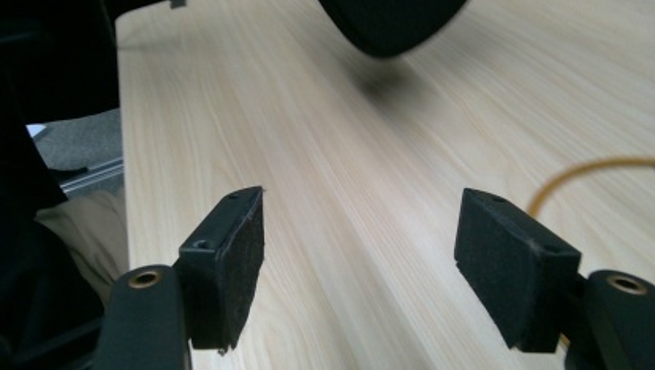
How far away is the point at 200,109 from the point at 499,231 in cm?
27.9

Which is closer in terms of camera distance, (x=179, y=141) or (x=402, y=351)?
(x=402, y=351)

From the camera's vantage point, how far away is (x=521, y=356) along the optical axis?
0.527 ft

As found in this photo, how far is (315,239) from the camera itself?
0.21 metres

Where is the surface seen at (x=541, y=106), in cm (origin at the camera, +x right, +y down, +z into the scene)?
(16.4, -6.0, 26.2)

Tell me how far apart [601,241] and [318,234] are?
6.31 inches

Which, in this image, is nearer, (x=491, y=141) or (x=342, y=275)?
(x=342, y=275)

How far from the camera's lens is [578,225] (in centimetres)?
19.8

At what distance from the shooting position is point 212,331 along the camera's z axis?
71 mm

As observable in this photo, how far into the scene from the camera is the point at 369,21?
0.24 m

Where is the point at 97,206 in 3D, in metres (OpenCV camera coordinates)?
(-0.248, 0.023, 0.368)

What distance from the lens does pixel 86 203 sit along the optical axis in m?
0.37

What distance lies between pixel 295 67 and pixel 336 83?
0.05 meters

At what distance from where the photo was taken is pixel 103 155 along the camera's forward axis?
50.55 inches

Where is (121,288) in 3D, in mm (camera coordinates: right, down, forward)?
(-38, 19, 62)

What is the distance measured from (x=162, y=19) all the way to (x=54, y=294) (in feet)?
1.11

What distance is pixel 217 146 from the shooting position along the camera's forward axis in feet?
0.89

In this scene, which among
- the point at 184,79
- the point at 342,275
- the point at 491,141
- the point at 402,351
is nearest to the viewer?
the point at 402,351

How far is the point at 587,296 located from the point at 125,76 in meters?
0.41

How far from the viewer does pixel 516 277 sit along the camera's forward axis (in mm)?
75

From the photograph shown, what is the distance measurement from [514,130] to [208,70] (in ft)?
0.93

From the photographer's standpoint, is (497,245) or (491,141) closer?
(497,245)

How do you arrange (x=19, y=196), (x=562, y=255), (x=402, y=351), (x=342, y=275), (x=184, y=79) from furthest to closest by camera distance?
1. (x=19, y=196)
2. (x=184, y=79)
3. (x=342, y=275)
4. (x=402, y=351)
5. (x=562, y=255)
